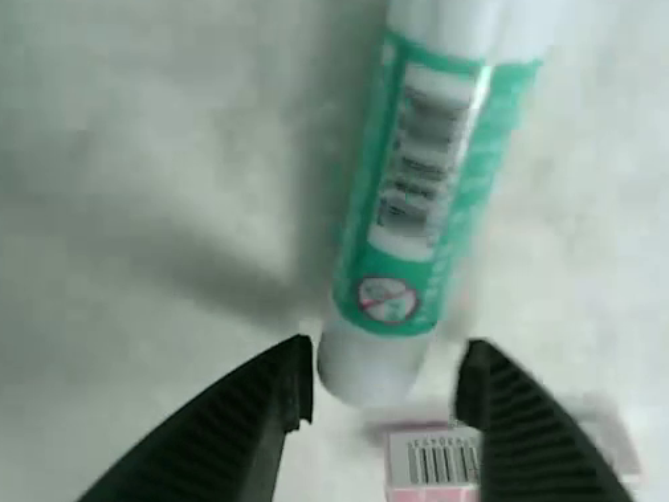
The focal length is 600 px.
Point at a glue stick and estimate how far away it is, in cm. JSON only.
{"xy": [427, 186], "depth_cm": 8.8}
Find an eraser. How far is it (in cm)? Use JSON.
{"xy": [449, 466], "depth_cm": 14.5}
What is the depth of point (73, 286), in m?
0.121
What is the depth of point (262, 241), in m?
0.113
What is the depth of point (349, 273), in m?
0.104
